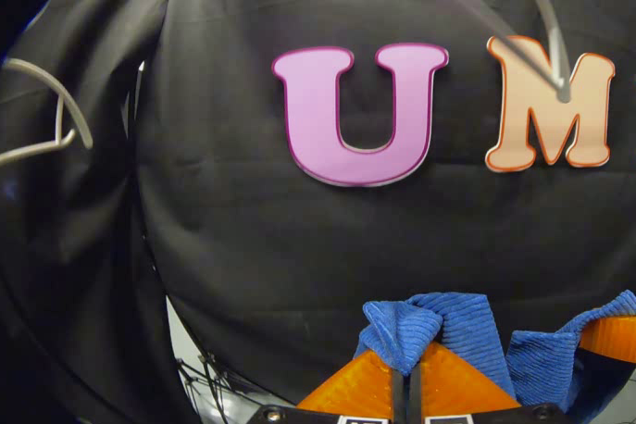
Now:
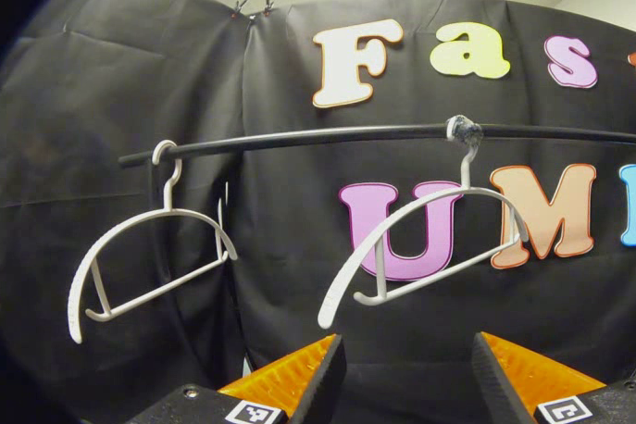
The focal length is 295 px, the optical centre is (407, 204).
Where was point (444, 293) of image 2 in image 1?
[418, 212]
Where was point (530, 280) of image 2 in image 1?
[531, 196]
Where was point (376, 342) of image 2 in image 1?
[327, 279]
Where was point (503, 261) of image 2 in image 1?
[501, 160]
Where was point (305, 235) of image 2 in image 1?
[224, 128]
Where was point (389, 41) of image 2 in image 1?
out of view
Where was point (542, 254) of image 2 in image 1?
[551, 157]
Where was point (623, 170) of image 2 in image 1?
out of view
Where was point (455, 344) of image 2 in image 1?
[431, 278]
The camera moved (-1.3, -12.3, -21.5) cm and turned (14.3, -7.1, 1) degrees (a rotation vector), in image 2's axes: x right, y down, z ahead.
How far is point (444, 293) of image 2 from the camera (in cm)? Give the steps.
Match in image 1: (418, 212)
Lens distortion: too large to triangulate
Depth ≈ 72.8 cm
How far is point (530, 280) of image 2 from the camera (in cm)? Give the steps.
Match in image 1: (531, 196)
Lens distortion: too large to triangulate
Depth ≈ 72.2 cm
